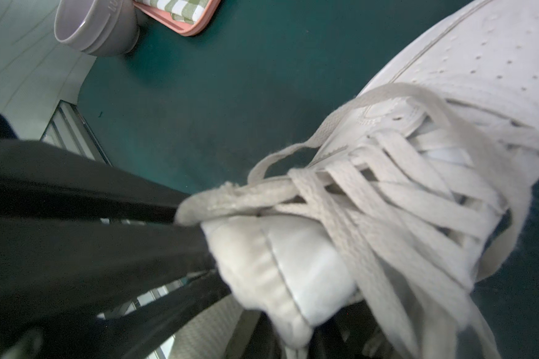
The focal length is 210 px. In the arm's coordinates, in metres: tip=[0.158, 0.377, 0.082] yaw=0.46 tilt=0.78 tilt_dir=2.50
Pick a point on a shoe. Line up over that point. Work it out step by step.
Shoe: at (500, 60)
Spot straight below the gripper: (328, 272)
Offset right in the picture ~ 0.093 m
Offset up in the picture ~ 0.098 m
Picture right, in the arm's axes = (cos(yaw), sin(yaw)) = (cos(0.46), sin(0.46)) = (0.896, 0.444)
Picture up, in the arm's axes = (-sin(yaw), cos(yaw)) = (-0.444, 0.896)
Move = offset right * picture right + offset up * picture up = 0.093 * (0.896, 0.444) + 0.098 * (-0.444, 0.896) = (0.040, 0.129) m
New position = tip + move = (0.158, 0.377) + (0.040, 0.129) = (0.198, 0.506) m
Distance to move = sqrt(0.040**2 + 0.129**2) = 0.135 m
Lined up already (within 0.02 m)? 0.135 >= 0.02, so no
